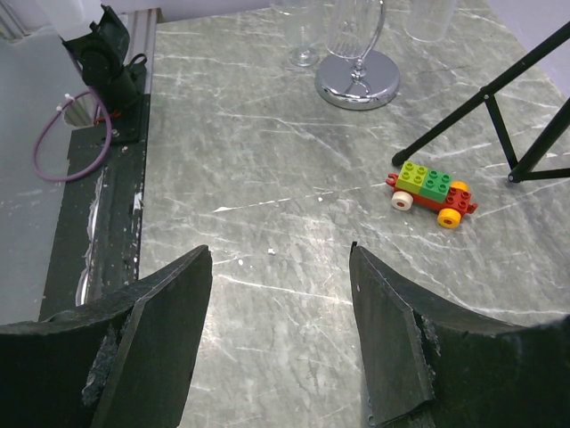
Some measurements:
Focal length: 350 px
Is the spot at pixel <280, 214> more distant from the camera than 100 cm? -> No
Give me the depth of the spot at pixel <31, 28>. I need it in cm. -> 75.3 cm
Are the camera and the spot at pixel <105, 193> separated by more than 30 cm? -> Yes
camera-to-spot at pixel <433, 216> minus camera-to-spot at pixel <350, 350> in cm? -> 8.4 cm
In terms of depth, which comes first from the camera: the spot at pixel <96, 160> or the spot at pixel <423, 273>? -> The spot at pixel <423, 273>
